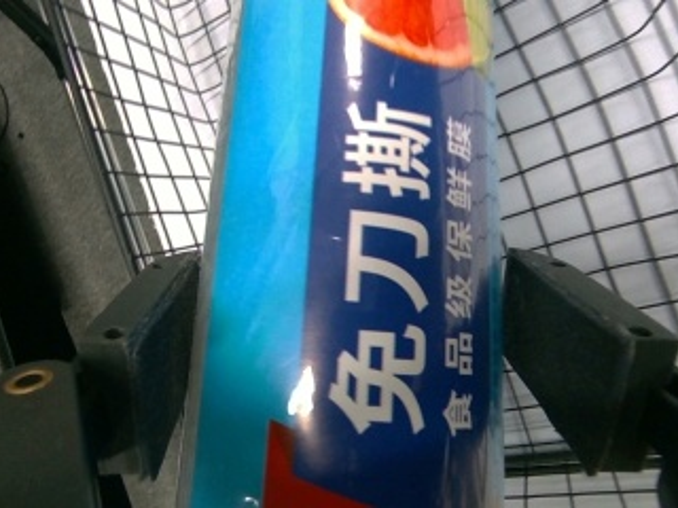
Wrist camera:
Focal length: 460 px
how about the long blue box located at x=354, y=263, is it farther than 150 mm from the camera No.
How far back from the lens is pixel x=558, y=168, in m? 0.153 m.
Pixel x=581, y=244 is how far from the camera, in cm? 15.3 cm.
